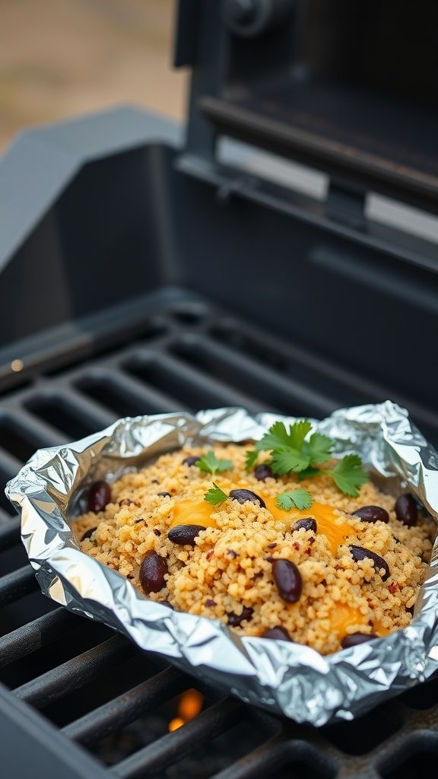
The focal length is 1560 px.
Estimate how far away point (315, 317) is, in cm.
78.9
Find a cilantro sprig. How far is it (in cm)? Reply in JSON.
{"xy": [309, 456], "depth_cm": 63.3}
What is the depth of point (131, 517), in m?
0.60
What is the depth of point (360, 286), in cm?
75.6
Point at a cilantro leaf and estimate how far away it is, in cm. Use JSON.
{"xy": [284, 436], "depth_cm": 63.5}
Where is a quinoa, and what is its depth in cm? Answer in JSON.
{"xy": [255, 550], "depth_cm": 55.9}
